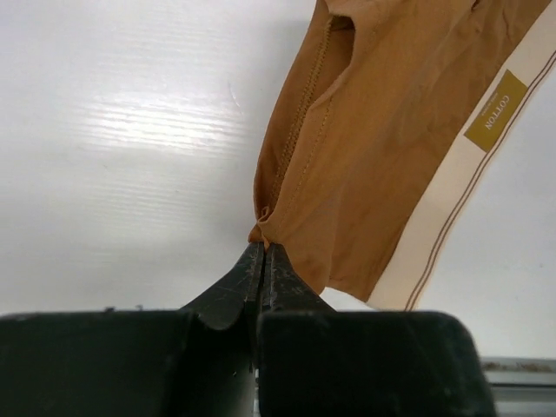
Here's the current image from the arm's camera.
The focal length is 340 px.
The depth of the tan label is 24.6 cm.
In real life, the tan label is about 5.5 cm long.
